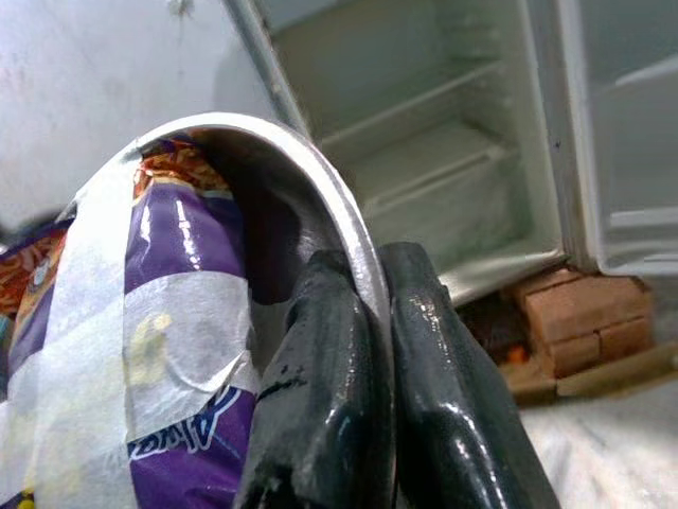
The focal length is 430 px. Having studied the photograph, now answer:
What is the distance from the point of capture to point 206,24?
0.970m

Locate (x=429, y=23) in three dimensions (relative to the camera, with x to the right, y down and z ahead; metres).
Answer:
(0.195, -0.492, 0.928)

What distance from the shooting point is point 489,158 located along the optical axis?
837mm

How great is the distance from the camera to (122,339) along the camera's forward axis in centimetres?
10.3

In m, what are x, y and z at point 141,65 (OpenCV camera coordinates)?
(-0.466, -0.436, 1.003)

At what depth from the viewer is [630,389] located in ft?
2.740

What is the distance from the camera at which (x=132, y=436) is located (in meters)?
0.091

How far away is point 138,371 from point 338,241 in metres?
0.056

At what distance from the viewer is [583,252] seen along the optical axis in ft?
2.726

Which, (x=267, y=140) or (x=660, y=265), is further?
(x=660, y=265)

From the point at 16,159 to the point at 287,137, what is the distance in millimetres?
1282

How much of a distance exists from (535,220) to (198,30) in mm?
858

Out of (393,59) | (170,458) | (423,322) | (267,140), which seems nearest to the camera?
(423,322)

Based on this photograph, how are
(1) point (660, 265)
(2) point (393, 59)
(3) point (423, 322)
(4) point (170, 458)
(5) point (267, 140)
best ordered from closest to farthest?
(3) point (423, 322), (4) point (170, 458), (5) point (267, 140), (1) point (660, 265), (2) point (393, 59)

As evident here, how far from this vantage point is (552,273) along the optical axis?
891 mm

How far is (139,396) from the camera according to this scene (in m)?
0.094

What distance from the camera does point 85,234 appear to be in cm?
12.7

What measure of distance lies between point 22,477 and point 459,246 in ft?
2.936

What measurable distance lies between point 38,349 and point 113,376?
0.035m

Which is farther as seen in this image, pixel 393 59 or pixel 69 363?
pixel 393 59

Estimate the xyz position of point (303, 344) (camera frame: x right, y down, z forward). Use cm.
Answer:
(-0.6, 1.4, 6.6)

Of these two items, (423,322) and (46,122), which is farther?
(46,122)

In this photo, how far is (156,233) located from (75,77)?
1.136m
